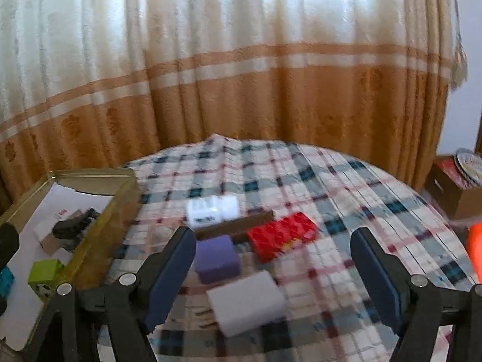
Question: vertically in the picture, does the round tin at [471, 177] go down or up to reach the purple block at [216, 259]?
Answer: Down

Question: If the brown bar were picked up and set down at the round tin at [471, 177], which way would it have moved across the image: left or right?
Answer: Right

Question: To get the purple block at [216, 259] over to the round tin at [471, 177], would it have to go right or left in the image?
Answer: Right

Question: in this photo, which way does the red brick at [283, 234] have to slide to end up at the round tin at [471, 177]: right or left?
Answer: Right

